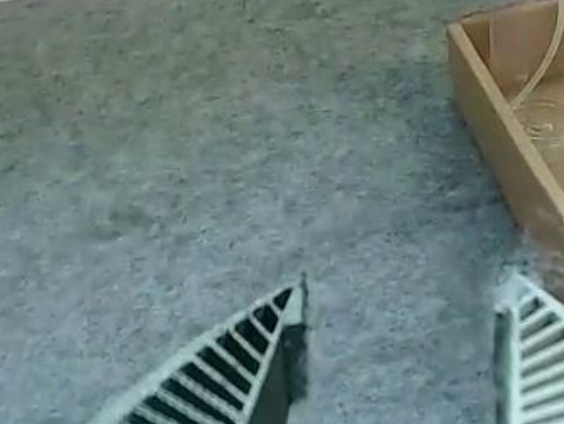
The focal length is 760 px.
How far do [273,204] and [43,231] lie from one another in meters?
0.098

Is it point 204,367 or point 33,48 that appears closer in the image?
point 204,367

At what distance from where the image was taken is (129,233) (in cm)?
31.9

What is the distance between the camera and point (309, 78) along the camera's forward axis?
369 millimetres

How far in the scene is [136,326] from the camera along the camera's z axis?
0.934 ft

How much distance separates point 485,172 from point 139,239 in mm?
143

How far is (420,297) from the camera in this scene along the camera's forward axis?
0.886 ft

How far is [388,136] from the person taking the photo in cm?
33.1

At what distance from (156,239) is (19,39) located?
0.191 meters

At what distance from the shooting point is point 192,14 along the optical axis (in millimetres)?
428

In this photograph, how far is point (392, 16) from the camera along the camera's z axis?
393 mm

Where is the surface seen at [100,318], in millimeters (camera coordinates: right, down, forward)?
(-67, 39, 291)

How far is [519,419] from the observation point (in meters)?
0.094

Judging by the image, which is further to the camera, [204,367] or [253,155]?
[253,155]

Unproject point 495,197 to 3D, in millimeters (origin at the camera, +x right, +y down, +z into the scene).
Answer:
(84, -6, 296)

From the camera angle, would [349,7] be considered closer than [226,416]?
No

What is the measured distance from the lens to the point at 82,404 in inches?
10.49

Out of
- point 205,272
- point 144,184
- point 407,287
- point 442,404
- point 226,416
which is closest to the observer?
point 226,416

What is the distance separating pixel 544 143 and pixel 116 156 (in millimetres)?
189

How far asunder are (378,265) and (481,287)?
39mm

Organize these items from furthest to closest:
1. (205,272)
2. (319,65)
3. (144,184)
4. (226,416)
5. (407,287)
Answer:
(319,65) > (144,184) > (205,272) > (407,287) > (226,416)

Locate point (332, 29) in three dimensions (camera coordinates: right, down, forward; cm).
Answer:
(2.6, -9.5, 39.4)

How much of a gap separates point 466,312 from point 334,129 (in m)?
0.113
